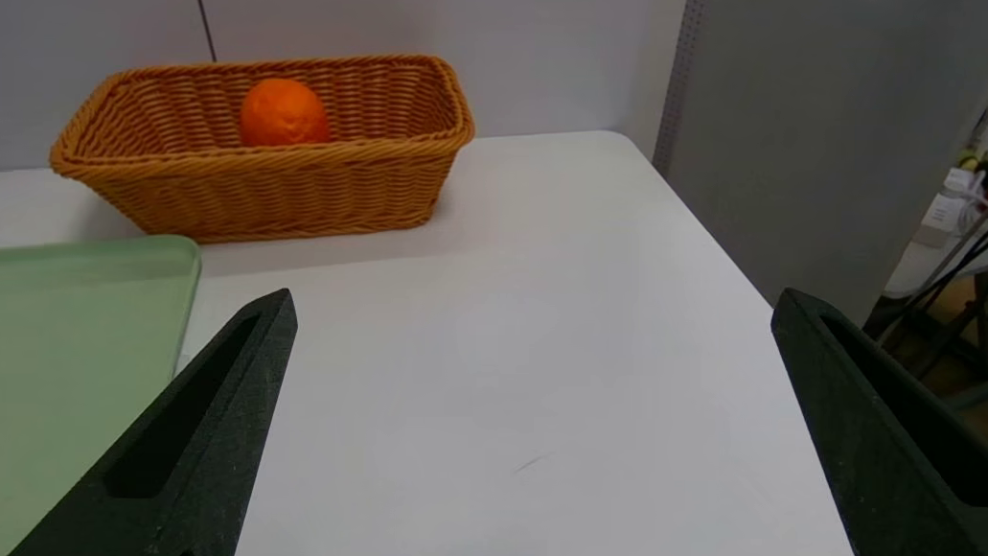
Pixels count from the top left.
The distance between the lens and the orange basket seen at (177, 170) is 40.6 cm.
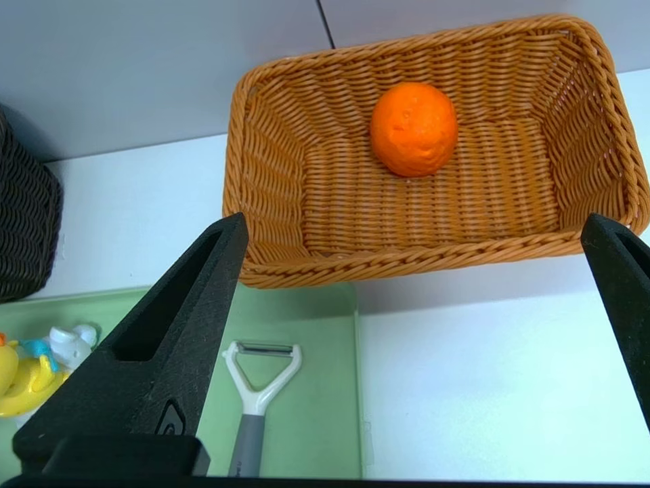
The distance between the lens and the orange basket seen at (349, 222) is 39.2 cm.
